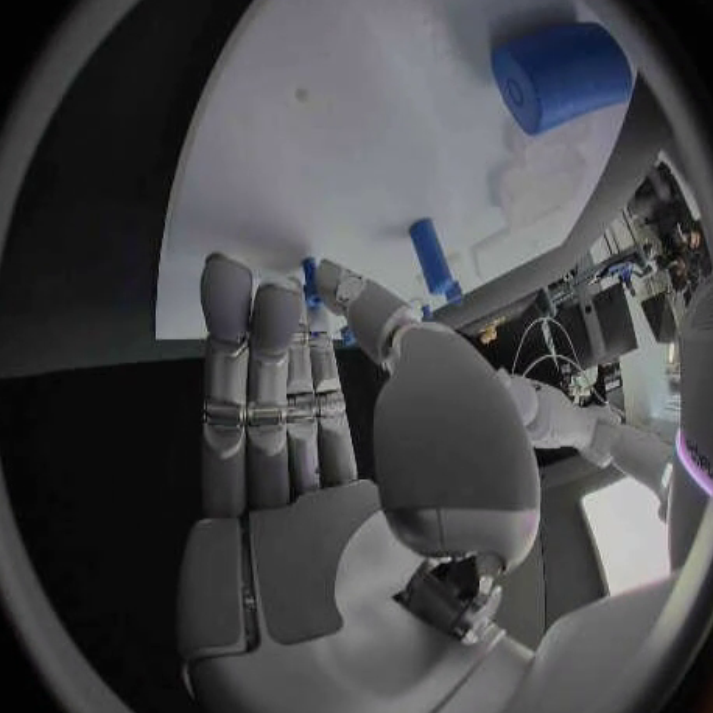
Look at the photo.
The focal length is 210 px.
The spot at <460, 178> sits 0.104 metres from the camera.
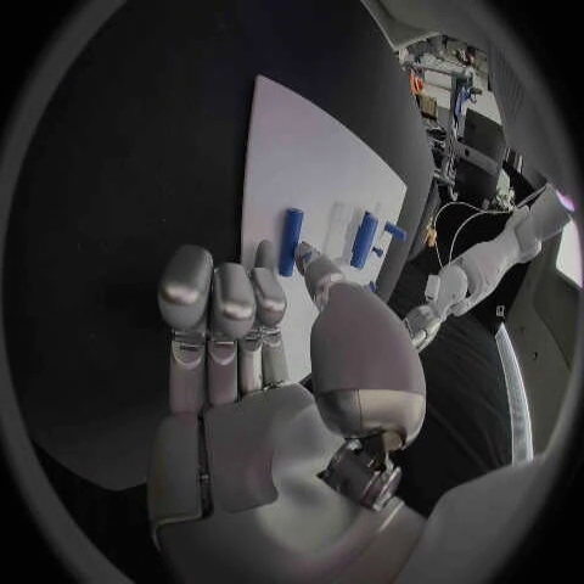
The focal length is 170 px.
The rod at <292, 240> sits 0.138 metres from the camera.
